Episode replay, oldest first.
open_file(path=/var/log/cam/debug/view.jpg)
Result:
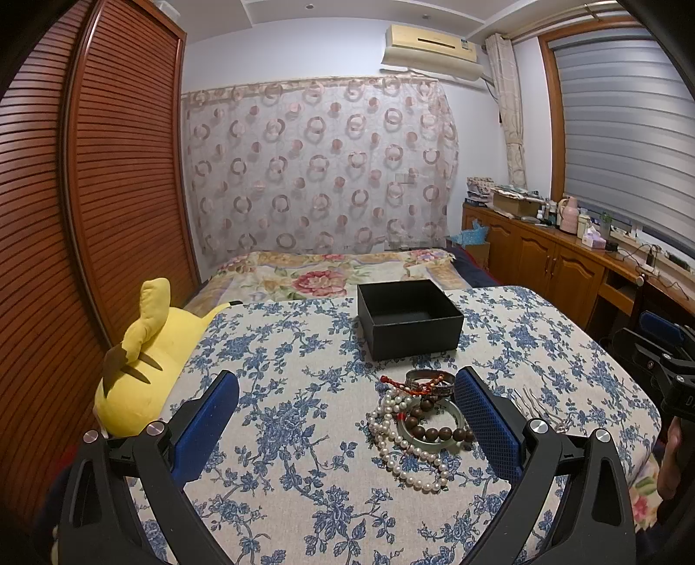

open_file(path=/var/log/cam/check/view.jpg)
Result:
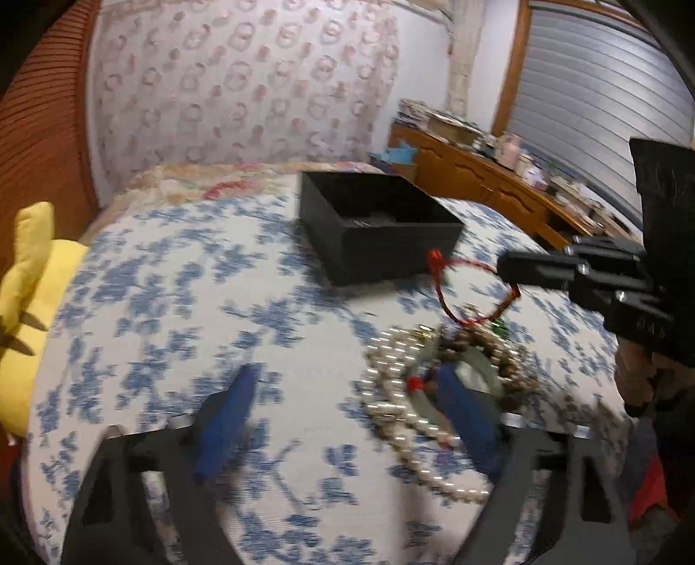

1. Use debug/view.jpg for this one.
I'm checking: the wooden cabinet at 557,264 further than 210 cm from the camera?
No
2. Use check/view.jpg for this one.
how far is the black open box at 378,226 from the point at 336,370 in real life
The distance is about 10.5 cm.
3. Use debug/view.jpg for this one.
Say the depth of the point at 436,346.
34.8 cm from the camera.
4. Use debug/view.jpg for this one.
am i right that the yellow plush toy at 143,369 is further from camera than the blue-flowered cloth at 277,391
Yes
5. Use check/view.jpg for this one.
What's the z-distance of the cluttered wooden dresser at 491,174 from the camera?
I'd estimate 128.8 cm.
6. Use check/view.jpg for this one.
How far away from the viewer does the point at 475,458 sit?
Roughly 6.8 cm.
